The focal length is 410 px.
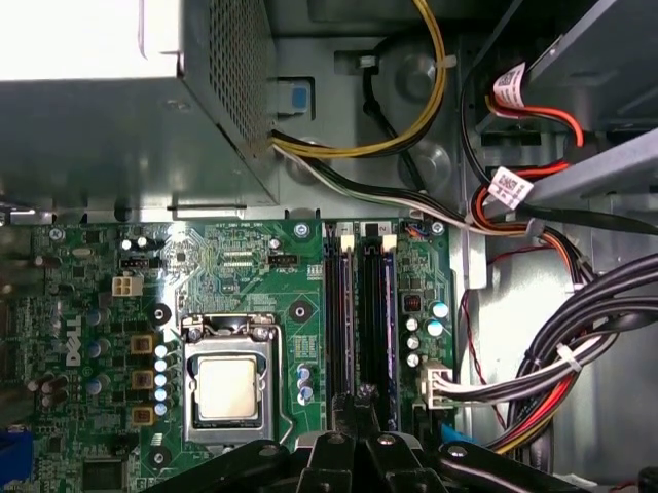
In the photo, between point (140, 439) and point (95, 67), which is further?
point (140, 439)

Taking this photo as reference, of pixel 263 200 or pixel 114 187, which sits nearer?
pixel 114 187

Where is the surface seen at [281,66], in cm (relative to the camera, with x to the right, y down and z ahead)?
(-2.8, -10.8, 23.7)

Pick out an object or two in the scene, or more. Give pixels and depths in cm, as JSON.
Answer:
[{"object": "green motherboard", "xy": [238, 267], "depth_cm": 21.9}, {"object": "processor socket", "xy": [227, 388], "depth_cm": 20.9}]

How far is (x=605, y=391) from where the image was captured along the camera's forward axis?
9.13 inches

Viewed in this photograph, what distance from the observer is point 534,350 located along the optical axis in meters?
0.174

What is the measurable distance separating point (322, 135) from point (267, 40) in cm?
5.7

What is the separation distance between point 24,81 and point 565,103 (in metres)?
0.205

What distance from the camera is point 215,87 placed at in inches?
4.11

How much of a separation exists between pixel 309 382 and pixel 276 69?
178mm

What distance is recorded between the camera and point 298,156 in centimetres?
21.1

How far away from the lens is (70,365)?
0.708ft

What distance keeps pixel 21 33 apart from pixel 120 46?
0.020m

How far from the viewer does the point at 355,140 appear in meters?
0.234

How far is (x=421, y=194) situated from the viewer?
0.217 metres

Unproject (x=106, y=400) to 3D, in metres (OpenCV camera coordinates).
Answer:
(-0.118, 0.079, 0.214)

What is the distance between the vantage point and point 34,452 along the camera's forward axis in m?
0.213
